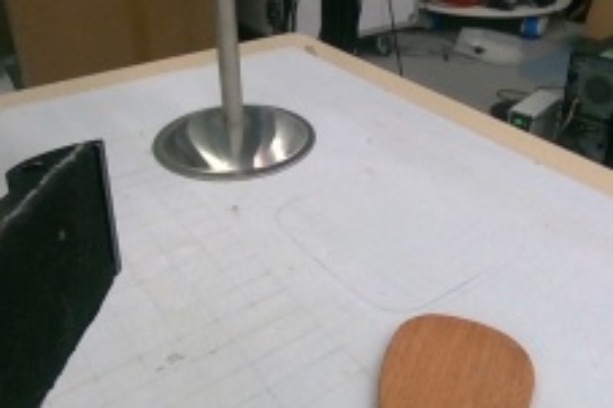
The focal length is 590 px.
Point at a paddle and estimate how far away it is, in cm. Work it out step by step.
Position in the image: (457, 376)
Opposite edges: (382, 390), (530, 390)
Apparent size = 530 − 382 = 148 px
True size ≈ 7.4 cm
Depth = focal length × true size ÷ apparent size = 590 × 7.4 ÷ 148 = 29.5 cm
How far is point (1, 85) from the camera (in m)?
2.10
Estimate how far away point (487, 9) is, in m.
2.90
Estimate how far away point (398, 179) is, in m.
0.48
